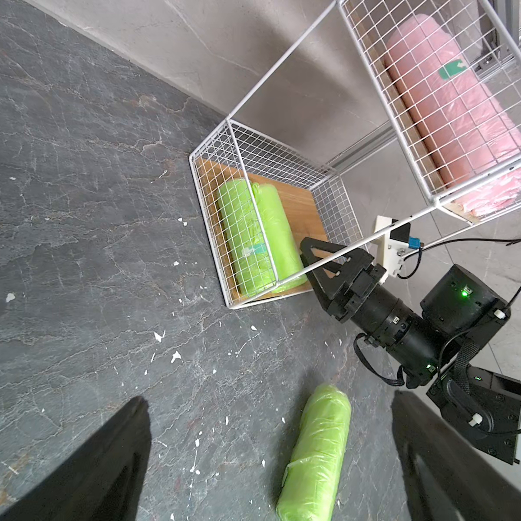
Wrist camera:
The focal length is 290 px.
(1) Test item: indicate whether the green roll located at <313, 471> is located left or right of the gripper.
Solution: Right!
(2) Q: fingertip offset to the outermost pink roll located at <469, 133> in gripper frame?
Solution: It's 139mm right, 64mm up and 156mm forward.
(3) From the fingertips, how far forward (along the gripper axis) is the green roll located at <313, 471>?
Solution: It's 106mm.
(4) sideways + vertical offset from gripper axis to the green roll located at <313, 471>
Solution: Go 41mm right and 232mm down.
